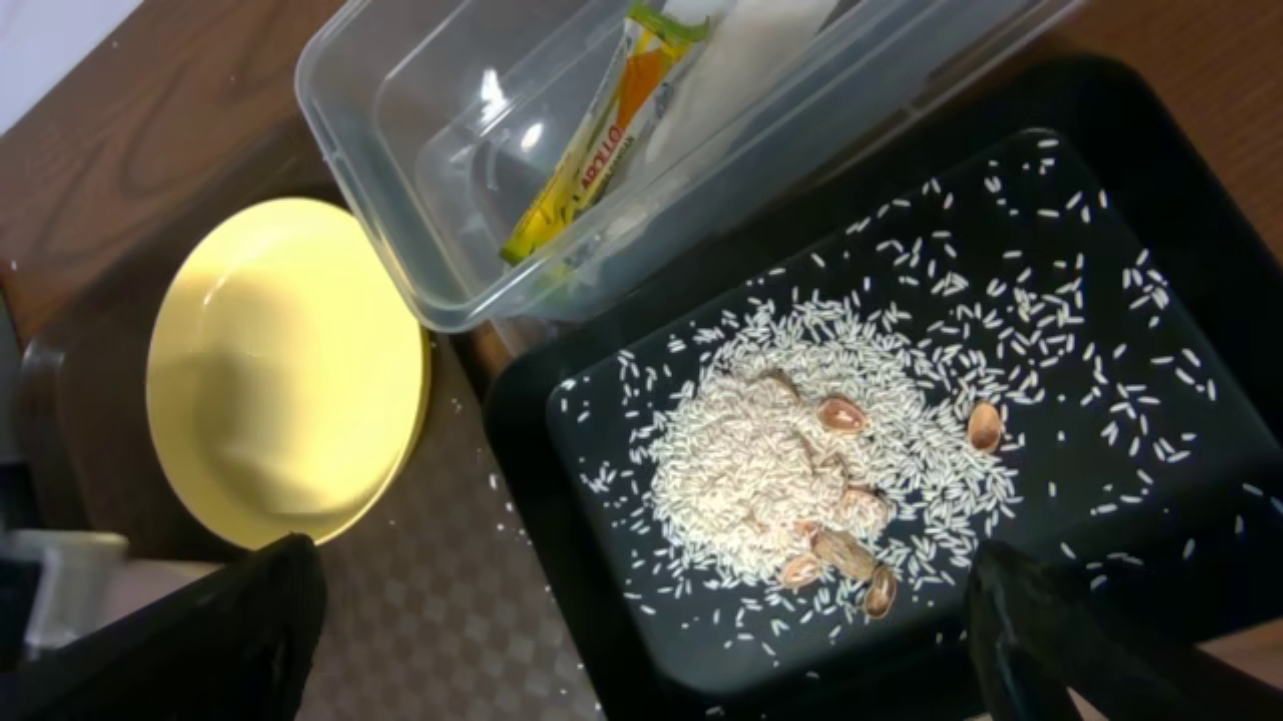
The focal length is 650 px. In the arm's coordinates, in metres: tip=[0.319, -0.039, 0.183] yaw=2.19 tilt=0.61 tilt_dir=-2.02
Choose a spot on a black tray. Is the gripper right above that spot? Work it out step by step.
Black tray: at (1223, 273)
Spot straight below the gripper: (779, 482)
Error right in the image ~ 0.154 m
Error up in the image ~ 0.077 m
Image right, in the arm's axes = (cos(yaw), sin(yaw)) = (cos(2.19), sin(2.19)) = (-0.580, 0.814)
Image up, in the arm's axes = (-sin(yaw), cos(yaw)) = (-0.814, -0.580)
Move = error right * image right + error up * image up = 0.154 * (-0.580, 0.814) + 0.077 * (-0.814, -0.580) = (-0.152, 0.081) m
New position = tip + move = (0.319, -0.039) + (-0.152, 0.081) = (0.167, 0.042) m
Distance to move = sqrt((-0.152)**2 + 0.081**2) = 0.172 m
Lined up (within 0.02 m)? 0.172 >= 0.02, so no
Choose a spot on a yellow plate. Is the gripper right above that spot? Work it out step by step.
Yellow plate: at (287, 359)
Spot straight below the gripper: (779, 482)
Error right in the image ~ -0.265 m
Error up in the image ~ 0.057 m
Image right, in the arm's axes = (cos(yaw), sin(yaw)) = (cos(2.19), sin(2.19)) = (-0.580, 0.814)
Image up, in the arm's axes = (-sin(yaw), cos(yaw)) = (-0.814, -0.580)
Move = error right * image right + error up * image up = -0.265 * (-0.580, 0.814) + 0.057 * (-0.814, -0.580) = (0.107, -0.249) m
New position = tip + move = (0.319, -0.039) + (0.107, -0.249) = (0.426, -0.288) m
Distance to move = sqrt(0.107**2 + (-0.249)**2) = 0.271 m
Lined up (within 0.02 m)? 0.271 >= 0.02, so no
